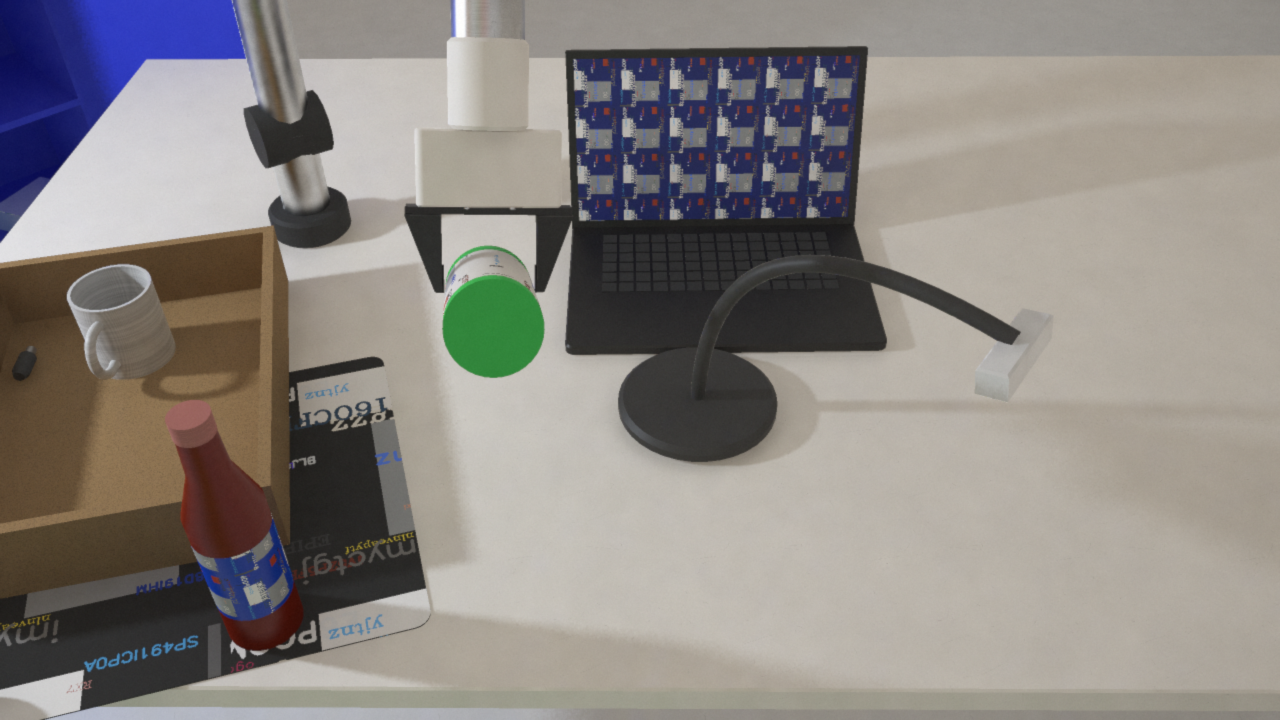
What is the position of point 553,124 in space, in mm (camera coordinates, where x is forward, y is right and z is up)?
(1527, -121, 329)

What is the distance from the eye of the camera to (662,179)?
1.284m

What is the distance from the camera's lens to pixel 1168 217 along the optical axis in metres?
1.337

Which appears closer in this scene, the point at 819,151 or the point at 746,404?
the point at 746,404

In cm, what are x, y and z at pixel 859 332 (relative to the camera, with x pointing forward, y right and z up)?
(115.4, 23.2, 2.9)

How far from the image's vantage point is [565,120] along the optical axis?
60.44 inches

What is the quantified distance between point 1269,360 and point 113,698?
3.699ft

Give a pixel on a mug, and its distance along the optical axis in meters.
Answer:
(124, 328), 1.081 meters

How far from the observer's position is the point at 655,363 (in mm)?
1110

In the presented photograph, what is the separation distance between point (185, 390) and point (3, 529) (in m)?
0.259

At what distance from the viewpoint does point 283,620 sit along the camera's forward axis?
2.841 ft

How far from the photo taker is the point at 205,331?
1.176m

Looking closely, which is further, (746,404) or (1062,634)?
(746,404)

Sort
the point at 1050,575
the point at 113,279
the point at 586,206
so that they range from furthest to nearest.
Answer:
the point at 586,206 > the point at 113,279 > the point at 1050,575

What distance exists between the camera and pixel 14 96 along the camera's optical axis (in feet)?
6.392

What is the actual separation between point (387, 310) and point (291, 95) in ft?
0.840

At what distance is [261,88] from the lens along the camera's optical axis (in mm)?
1184

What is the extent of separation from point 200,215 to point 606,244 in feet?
1.687
